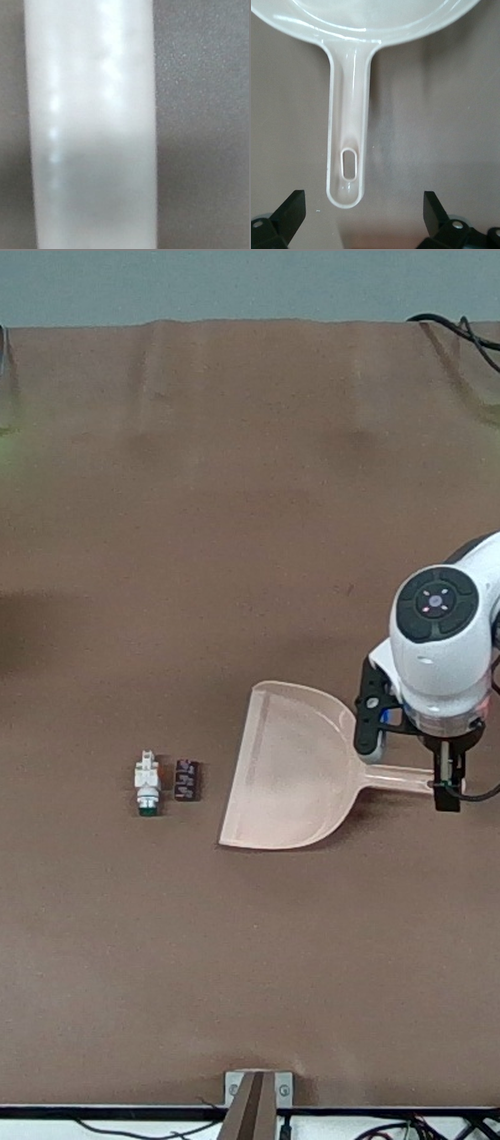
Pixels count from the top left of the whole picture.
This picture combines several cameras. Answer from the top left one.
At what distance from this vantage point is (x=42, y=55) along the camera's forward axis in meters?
0.13

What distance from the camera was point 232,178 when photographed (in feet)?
0.58

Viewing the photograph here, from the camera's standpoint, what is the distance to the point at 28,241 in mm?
180

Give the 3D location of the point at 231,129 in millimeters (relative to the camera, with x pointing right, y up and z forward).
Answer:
(42, -2, 177)

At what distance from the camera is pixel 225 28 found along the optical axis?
0.18 meters

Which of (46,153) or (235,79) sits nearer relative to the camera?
(46,153)

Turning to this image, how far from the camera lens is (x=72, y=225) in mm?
126

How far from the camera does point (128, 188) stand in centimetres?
12.8

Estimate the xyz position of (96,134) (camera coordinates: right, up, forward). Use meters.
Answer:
(-0.008, -0.003, 0.125)

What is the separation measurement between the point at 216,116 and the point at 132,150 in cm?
5.9

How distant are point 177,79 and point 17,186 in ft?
0.25

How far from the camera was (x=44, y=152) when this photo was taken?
12.9 centimetres

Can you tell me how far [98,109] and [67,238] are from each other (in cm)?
3.8

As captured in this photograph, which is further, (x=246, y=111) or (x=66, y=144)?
(x=246, y=111)

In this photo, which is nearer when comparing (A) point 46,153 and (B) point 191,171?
(A) point 46,153

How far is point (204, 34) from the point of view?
6.94 inches

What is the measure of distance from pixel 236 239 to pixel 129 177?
73 mm

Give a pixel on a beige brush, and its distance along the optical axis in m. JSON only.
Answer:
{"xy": [90, 138], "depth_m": 0.124}
